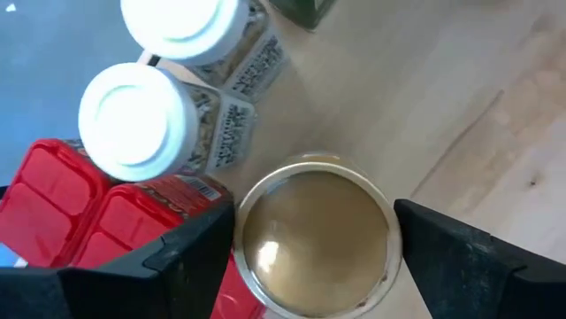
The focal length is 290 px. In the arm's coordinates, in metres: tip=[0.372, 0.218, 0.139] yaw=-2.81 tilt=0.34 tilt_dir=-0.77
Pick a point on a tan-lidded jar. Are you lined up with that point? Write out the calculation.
Tan-lidded jar: pixel (315, 235)
Spot straight below the gripper: (311, 211)
Gap right in the picture ≈ 0.002 m
Gap up in the picture ≈ -0.003 m
Picture right, in the arm's axes = (cos(yaw), sin(yaw)) = (cos(-2.81), sin(-2.81)) = (-0.946, -0.326)
Picture up, in the arm's axes = (-sin(yaw), cos(yaw)) = (0.326, -0.946)
Move = gap right * picture right + gap up * picture up = 0.002 * (-0.946, -0.326) + (-0.003) * (0.326, -0.946) = (-0.003, 0.002) m
Goal = tip + move = (0.372, 0.218) + (-0.003, 0.002) = (0.369, 0.220) m
Length of the move = sqrt((-0.003)^2 + 0.002^2) = 0.004 m
Lined up (within 0.02 m)? 0.004 < 0.02, so yes
